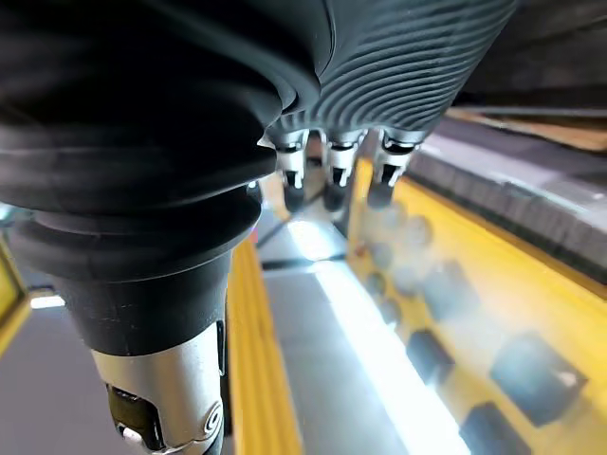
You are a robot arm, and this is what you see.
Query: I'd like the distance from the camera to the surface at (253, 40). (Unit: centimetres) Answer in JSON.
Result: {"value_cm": 4.9}
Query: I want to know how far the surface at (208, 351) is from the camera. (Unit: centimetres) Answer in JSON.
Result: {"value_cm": 7.1}
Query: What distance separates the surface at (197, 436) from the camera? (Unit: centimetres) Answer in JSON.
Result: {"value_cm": 7.5}
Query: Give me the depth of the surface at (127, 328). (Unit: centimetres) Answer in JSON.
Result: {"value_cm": 5.8}
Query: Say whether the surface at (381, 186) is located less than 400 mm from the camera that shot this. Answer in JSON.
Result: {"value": true}
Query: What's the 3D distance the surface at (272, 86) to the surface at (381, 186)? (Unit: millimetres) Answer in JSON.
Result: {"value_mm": 111}
